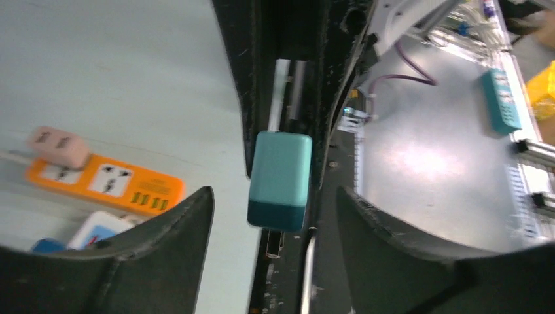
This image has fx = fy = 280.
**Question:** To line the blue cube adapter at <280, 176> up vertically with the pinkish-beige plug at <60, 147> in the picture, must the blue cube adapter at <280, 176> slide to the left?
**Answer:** yes

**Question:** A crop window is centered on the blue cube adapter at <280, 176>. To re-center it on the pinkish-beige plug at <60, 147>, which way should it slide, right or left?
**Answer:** left

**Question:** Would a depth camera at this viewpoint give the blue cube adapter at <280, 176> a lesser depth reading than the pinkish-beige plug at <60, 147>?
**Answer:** yes

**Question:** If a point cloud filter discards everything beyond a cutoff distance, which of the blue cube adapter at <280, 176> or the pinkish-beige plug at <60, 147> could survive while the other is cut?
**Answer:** the blue cube adapter

